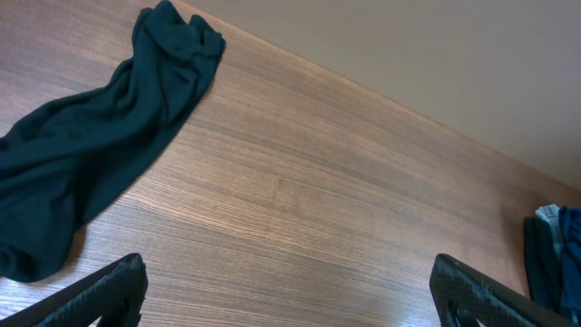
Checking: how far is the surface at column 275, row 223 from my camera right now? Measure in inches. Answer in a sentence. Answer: Looking through the camera, the surface at column 275, row 223 is about 16 in away.
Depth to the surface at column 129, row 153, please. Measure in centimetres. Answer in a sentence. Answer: The depth of the surface at column 129, row 153 is 35 cm.
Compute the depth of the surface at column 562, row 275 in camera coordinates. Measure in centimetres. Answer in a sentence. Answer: From the viewpoint of this photo, the surface at column 562, row 275 is 54 cm away.
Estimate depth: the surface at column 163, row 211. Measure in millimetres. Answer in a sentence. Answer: The distance between the lens and the surface at column 163, row 211 is 354 mm.
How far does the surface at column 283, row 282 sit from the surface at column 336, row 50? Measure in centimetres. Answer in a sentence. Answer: The surface at column 336, row 50 and the surface at column 283, row 282 sit about 43 cm from each other.
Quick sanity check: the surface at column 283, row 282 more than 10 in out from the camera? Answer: Yes.
